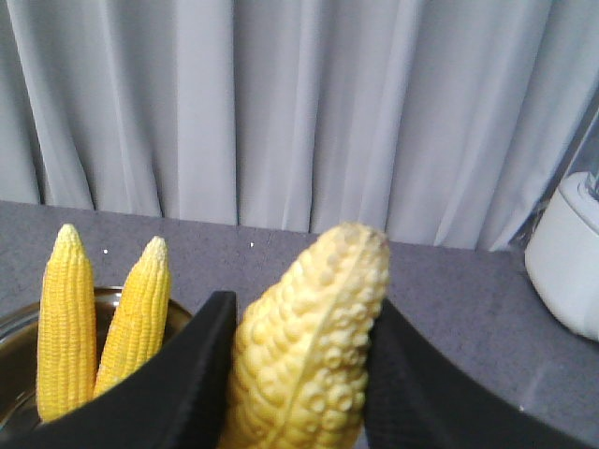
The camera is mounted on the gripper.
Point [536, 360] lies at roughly 0.61 m from the camera.
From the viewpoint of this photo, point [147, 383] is 0.08 m away.
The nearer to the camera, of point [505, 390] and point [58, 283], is point [58, 283].
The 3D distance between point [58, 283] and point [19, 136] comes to 0.44 m.
